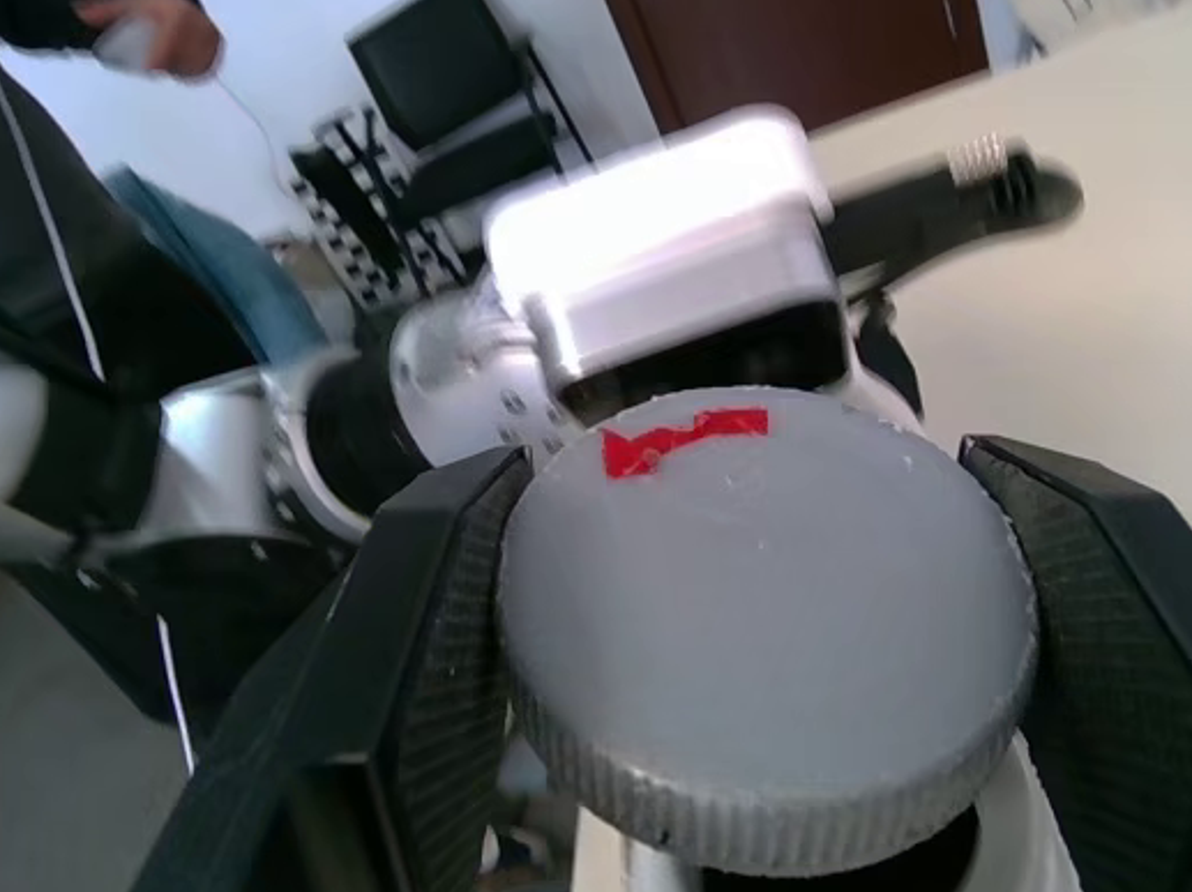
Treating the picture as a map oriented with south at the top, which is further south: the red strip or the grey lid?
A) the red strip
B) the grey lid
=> A
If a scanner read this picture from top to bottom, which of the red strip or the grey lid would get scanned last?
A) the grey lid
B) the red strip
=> A
